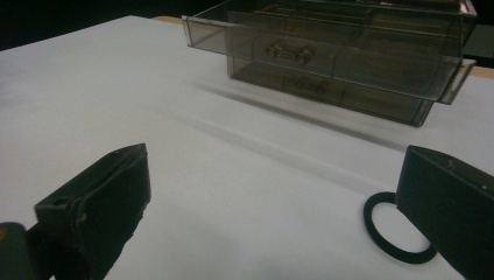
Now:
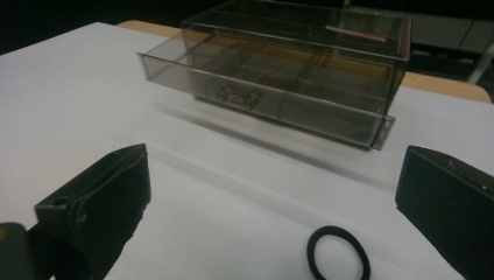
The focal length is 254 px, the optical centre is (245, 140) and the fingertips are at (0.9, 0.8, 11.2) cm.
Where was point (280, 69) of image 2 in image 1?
[329, 32]
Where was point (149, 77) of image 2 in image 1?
[192, 43]
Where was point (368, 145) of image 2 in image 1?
[435, 99]
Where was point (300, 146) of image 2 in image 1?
[342, 120]
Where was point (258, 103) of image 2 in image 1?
[310, 59]
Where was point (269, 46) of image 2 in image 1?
[316, 15]
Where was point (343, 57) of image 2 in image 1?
[397, 19]
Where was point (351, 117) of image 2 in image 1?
[418, 66]
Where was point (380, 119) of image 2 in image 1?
[455, 65]
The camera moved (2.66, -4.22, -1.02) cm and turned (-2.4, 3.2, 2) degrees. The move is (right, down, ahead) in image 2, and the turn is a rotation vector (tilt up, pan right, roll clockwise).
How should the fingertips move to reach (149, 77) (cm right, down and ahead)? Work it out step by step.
Same point in image 1: (192, 43)
Lens distortion: small
With the camera's turn undone = (192, 43) rotated by (2.4, -3.2, -2) degrees = (172, 31)
Parallax in y = 31 - 77 = -46 px
Pixels from centre = 31 - 140 = -109 px
Depth = (focal length * move down - pixels from centre * move ahead) / parallax = (254 * (-4.22) - (-109) * (-1.02)) / (-46) = (-1071.88 - 111.18) / (-46) = -1183.06 / (-46) = 25.7 cm
Right of the camera = (x - centre x) * depth / focal length = (149 - 245) * 25.7 / 254 = -9.7 cm
Down from the camera = (y - centre y) * depth / focal length = (77 - 140) * 25.7 / 254 = -6.4 cm
From the fingertips = (right, down, depth) - fingertips = (-9.7, -6.4, 25.7) - (0.9, 0.8, 11.2) = (-10.6, -7.2, 14.5) cm
Would closing now pinch that exact spot? no
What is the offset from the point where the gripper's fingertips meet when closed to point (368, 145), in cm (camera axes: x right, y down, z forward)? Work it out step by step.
Same point in image 1: (435, 99)
Lens distortion: small
With the camera's turn undone = (435, 99) rotated by (2.4, -3.2, -2) degrees = (413, 84)
Parallax in y = 84 - 145 = -61 px
Pixels from centre = 84 - 140 = -56 px
Depth = (focal length * move down - pixels from centre * move ahead) / parallax = (254 * (-4.22) - (-56) * (-1.02)) / (-61) = (-1071.88 - 57.12) / (-61) = -1129 / (-61) = 18.5 cm
Right of the camera = (x - centre x) * depth / focal length = (368 - 245) * 18.5 / 254 = 9.0 cm
Down from the camera = (y - centre y) * depth / focal length = (145 - 140) * 18.5 / 254 = 0.4 cm
From the fingertips = (right, down, depth) - fingertips = (9.0, 0.4, 18.5) - (0.9, 0.8, 11.2) = (8.1, -0.4, 7.3) cm
Would closing now pinch that exact spot? no
